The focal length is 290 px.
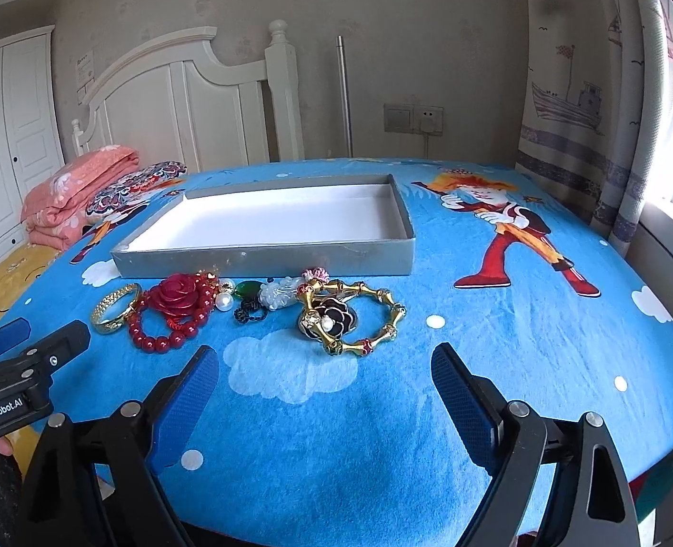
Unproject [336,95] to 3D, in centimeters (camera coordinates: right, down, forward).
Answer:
(0.4, -53.9, 77.4)

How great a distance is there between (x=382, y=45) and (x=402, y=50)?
0.193 feet

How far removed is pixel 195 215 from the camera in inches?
13.76

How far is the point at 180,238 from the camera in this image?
309 millimetres

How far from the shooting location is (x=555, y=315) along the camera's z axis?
174 mm

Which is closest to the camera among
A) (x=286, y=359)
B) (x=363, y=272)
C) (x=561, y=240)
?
(x=286, y=359)

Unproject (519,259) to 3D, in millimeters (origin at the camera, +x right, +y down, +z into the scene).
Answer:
(172, -13, 237)

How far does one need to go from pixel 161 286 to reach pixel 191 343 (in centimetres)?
5.5

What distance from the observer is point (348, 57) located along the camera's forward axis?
695 millimetres

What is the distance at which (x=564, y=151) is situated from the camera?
39.4 cm

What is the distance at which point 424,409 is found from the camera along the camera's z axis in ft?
0.439

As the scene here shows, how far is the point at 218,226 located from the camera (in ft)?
1.058

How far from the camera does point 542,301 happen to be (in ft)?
0.617

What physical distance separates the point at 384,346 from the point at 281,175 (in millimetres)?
406

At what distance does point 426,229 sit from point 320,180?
14.8 cm

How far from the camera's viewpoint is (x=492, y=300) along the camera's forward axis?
0.643 ft

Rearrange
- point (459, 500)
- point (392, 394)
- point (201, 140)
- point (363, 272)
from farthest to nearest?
point (201, 140) → point (363, 272) → point (392, 394) → point (459, 500)

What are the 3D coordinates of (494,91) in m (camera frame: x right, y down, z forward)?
(0.451, -0.510, 0.626)

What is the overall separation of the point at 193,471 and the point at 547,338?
0.737ft

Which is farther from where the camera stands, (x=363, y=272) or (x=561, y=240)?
(x=561, y=240)

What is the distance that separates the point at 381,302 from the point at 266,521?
0.154 m

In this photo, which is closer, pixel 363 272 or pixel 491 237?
pixel 363 272

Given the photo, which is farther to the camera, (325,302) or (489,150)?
(489,150)
